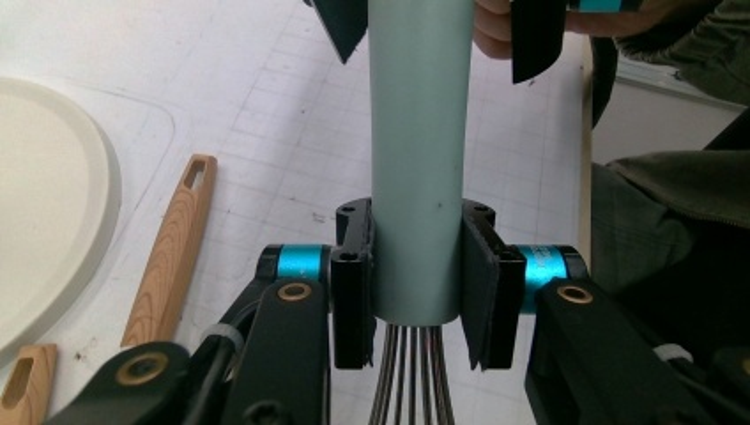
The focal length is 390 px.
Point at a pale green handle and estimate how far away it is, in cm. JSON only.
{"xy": [420, 29], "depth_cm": 8.0}
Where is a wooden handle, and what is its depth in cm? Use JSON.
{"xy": [167, 275], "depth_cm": 19.9}
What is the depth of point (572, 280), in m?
0.076
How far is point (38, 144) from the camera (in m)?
0.239
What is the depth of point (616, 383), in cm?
5.1
